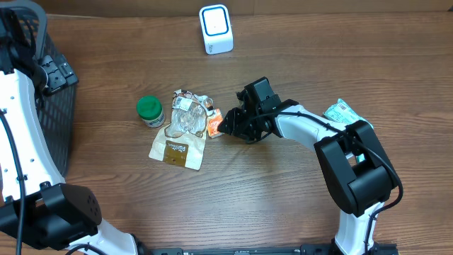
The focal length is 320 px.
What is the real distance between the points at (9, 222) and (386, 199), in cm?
54.2
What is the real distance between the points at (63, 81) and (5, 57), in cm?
19.3
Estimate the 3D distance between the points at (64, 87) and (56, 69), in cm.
3.7
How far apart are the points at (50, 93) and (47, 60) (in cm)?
6.5
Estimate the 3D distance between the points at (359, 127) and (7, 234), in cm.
51.8
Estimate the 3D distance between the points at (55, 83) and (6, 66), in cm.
19.3
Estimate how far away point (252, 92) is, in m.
0.770
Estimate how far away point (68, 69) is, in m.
0.664
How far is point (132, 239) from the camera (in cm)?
68.8
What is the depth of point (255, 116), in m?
0.804
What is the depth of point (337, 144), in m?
0.498
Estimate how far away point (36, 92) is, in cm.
60.5
